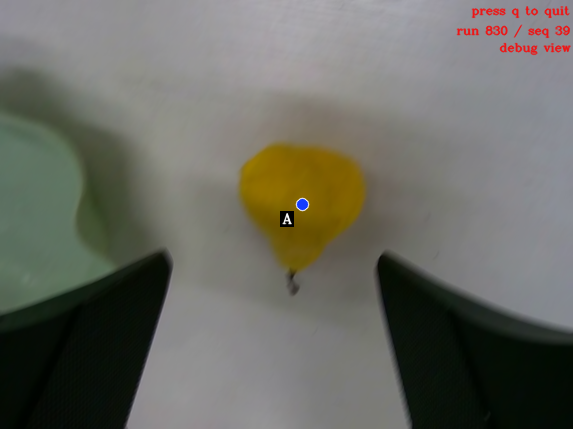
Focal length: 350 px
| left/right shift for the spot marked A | right by 1.3 centimeters |
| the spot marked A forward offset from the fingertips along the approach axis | 2.7 centimeters |
